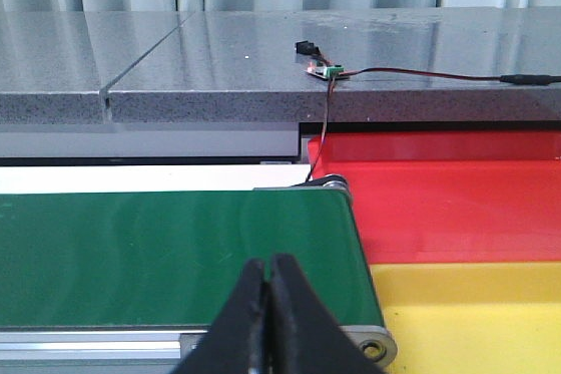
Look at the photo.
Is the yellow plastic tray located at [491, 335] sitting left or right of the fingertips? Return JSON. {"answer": "right"}
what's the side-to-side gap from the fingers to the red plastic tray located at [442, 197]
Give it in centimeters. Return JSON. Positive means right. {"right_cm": 18.2}
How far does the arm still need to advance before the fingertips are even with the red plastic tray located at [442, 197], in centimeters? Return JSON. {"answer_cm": 38.0}
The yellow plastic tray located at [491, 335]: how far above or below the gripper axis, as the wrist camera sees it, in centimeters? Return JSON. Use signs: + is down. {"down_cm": 16.4}
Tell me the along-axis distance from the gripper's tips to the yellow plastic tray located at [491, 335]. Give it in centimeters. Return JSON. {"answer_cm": 18.4}
